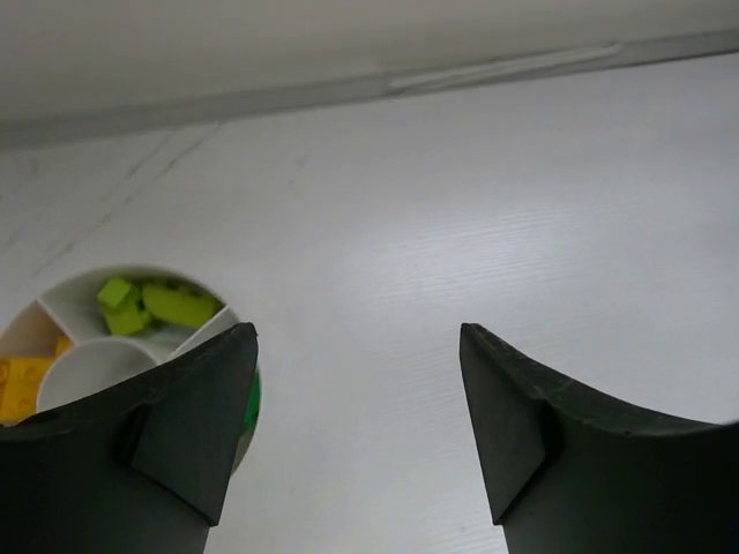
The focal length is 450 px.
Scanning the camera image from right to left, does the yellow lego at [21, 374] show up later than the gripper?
yes

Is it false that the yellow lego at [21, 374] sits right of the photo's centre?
yes

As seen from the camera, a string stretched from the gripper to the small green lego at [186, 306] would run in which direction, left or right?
left

